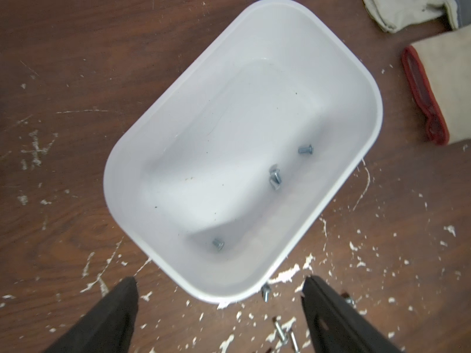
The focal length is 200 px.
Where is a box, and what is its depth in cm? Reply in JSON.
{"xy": [361, 100], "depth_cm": 19.3}
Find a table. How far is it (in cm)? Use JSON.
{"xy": [24, 46], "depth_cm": 21.8}
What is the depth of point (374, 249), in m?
0.241
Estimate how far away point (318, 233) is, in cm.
23.6
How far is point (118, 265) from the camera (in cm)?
21.4
